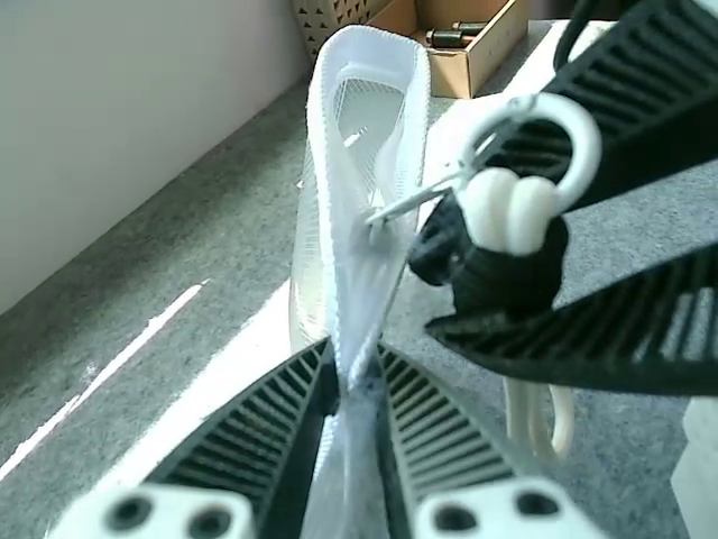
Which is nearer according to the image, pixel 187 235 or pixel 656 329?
pixel 656 329

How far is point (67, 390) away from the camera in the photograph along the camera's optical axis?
0.367m

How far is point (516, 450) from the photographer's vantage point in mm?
87

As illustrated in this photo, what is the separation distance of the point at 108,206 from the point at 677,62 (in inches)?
20.46

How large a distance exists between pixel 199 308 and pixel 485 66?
0.366 metres

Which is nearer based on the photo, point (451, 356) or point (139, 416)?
point (451, 356)

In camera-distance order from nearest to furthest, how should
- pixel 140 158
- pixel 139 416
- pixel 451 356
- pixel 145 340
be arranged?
pixel 451 356
pixel 139 416
pixel 145 340
pixel 140 158

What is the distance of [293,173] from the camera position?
1.649 ft

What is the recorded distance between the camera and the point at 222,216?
47.8 cm

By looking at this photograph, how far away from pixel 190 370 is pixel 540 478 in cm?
31.2

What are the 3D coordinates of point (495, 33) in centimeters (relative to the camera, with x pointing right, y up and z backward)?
(13.7, 23.5, -51.0)

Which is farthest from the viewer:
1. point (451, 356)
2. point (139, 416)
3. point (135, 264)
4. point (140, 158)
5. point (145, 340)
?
point (140, 158)

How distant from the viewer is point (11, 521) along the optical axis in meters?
0.301

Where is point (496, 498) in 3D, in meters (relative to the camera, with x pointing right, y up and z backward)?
(0.020, -0.034, -0.075)

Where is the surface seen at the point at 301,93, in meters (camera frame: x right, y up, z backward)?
(-0.071, 0.214, -0.625)

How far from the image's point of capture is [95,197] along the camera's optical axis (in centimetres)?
49.1

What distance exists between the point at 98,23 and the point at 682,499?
0.536 metres

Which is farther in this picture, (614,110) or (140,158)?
(140,158)

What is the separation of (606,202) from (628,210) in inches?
0.66

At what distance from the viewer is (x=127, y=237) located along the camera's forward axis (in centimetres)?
49.0

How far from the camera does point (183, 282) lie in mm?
422

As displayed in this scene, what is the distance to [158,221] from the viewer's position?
19.59 inches

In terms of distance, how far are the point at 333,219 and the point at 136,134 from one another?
0.450m
